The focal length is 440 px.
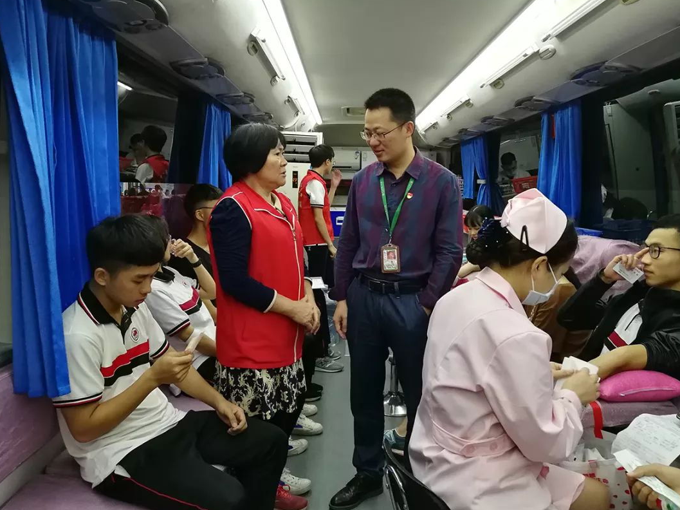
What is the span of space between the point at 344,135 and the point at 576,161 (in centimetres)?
543

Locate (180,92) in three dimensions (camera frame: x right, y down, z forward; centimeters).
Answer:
(-136, -139, 379)

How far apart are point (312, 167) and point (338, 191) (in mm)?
4947

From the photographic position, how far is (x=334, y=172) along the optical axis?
19.2 ft

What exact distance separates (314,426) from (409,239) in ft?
4.89

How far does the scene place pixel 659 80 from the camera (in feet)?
11.7

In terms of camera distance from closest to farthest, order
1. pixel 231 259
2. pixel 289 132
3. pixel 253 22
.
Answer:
1. pixel 231 259
2. pixel 253 22
3. pixel 289 132

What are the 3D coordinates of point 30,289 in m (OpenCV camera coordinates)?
(-1.01, 0.11, 1.44)

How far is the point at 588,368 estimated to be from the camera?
1.66 meters

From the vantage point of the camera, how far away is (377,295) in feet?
6.81

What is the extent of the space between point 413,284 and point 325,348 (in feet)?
7.33

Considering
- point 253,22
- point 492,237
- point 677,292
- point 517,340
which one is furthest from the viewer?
point 253,22

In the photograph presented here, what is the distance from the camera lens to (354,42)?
13.4 feet

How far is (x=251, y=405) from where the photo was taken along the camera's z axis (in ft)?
5.88

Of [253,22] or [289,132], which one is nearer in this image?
[253,22]

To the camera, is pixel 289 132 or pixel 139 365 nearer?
pixel 139 365

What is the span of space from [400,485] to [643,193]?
3874mm

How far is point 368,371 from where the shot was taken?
6.99 ft

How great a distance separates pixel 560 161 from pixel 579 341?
2193 millimetres

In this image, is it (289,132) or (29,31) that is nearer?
(29,31)

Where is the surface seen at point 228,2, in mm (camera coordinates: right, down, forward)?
(-600, -1360, 2395)

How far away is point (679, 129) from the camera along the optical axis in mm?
3491

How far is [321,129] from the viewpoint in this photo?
29.1ft
